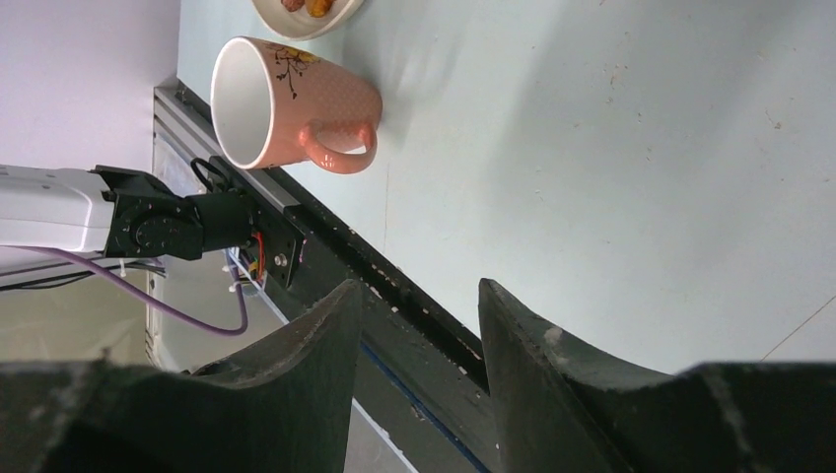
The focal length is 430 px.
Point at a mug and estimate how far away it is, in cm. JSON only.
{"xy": [297, 110], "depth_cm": 25.9}
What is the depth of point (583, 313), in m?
0.25
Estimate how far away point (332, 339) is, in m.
0.10
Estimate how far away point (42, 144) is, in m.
0.57
